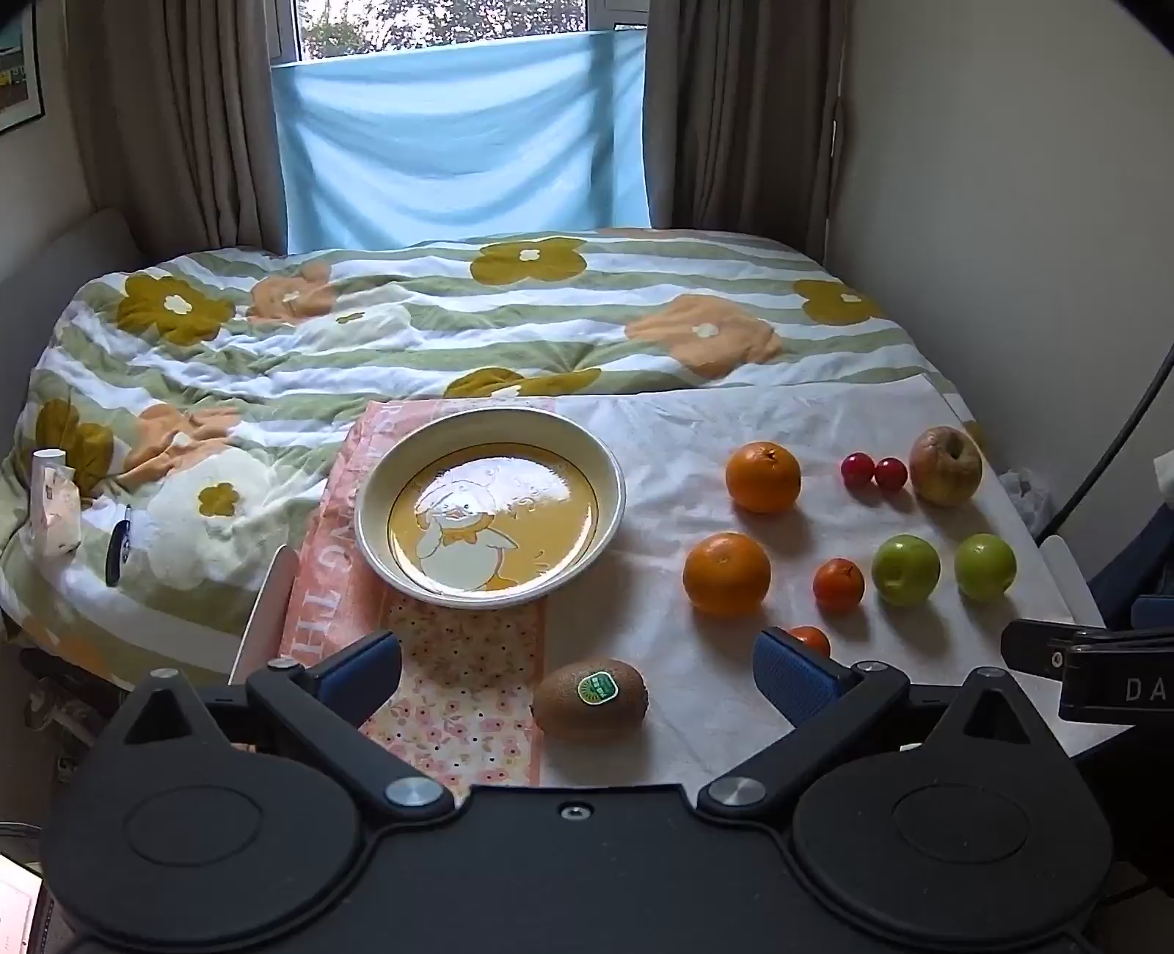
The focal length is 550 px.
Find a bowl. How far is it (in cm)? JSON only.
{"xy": [486, 508], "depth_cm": 41.8}
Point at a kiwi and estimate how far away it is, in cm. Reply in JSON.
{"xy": [596, 700], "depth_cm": 28.3}
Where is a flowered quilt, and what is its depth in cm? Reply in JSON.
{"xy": [202, 389], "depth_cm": 87.9}
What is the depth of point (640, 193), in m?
1.502
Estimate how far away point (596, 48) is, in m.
1.135
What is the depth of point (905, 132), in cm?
89.2
